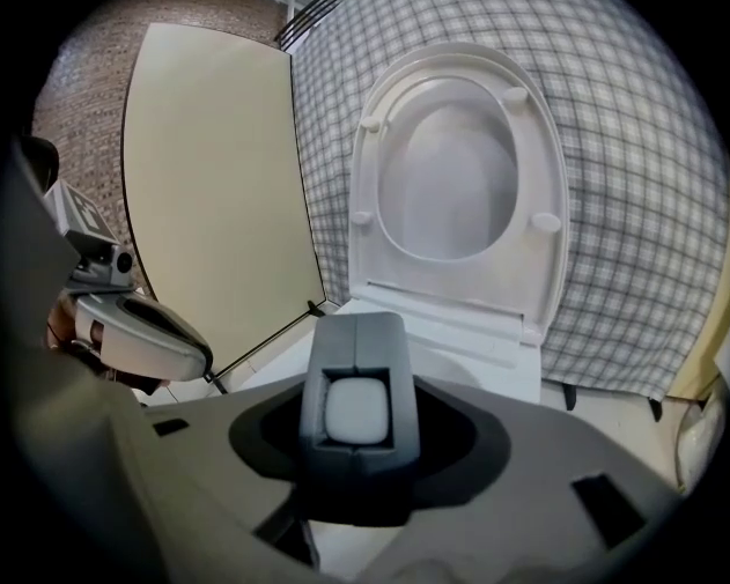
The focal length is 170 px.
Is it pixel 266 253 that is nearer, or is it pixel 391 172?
pixel 391 172

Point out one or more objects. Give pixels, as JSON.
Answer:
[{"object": "white inset", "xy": [358, 411]}]

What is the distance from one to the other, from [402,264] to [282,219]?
2.771ft

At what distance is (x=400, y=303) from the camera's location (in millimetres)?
320

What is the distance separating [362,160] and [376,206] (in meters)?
0.104

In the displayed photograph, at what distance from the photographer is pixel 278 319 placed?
0.949 m

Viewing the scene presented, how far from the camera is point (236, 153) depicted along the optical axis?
1.878 feet

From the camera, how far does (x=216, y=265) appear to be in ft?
2.113

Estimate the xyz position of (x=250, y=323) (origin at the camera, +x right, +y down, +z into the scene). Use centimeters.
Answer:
(-60.2, 16.7, 81.5)

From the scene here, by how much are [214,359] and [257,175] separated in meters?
0.937

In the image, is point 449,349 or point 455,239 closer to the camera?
point 449,349

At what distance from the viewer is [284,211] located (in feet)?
2.837

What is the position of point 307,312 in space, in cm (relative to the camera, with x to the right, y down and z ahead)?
(-38.2, 13.9, 111.6)

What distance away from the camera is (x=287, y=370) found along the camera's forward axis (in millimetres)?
240

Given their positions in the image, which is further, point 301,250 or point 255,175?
point 301,250

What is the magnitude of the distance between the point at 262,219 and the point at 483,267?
37.53 inches

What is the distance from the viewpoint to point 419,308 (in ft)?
0.982

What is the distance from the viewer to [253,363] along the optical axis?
2.539 ft
